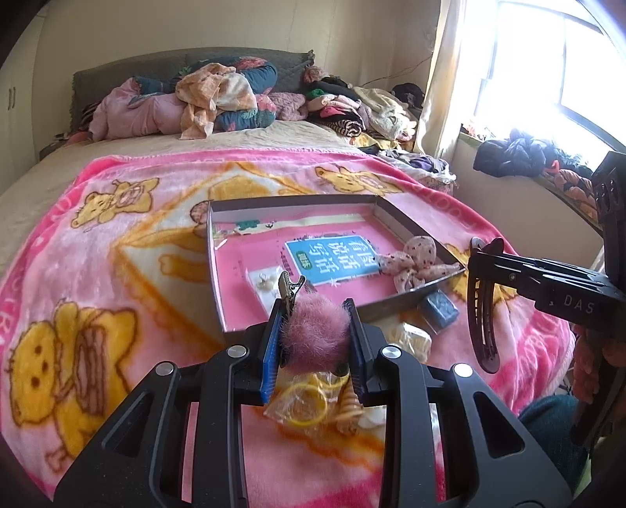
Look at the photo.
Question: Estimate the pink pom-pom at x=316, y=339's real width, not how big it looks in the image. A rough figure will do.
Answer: 1 inch

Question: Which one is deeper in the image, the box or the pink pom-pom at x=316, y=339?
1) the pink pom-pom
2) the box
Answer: 2) the box

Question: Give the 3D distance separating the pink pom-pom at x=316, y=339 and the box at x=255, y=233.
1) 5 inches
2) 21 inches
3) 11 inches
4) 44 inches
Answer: 3) 11 inches

